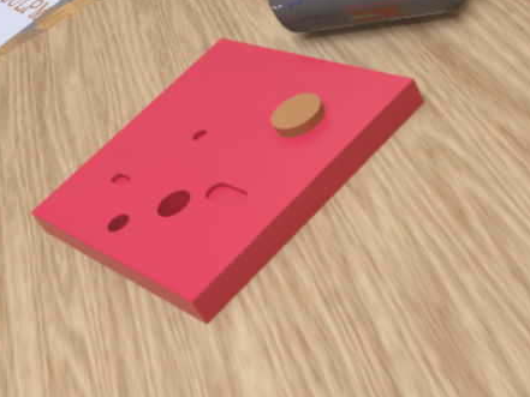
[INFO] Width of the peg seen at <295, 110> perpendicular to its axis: 32 millimetres
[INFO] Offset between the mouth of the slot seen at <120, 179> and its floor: 4 millimetres
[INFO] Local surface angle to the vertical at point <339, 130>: 90°
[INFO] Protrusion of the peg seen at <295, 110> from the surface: 7 millimetres
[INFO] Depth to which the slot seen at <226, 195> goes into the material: 3 millimetres
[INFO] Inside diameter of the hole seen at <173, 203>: 22 millimetres
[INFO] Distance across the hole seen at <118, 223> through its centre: 15 millimetres
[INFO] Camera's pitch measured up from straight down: 55°
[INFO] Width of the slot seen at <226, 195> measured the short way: 14 millimetres
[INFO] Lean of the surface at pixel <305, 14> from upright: 8°
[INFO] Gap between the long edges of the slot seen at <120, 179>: 9 millimetres
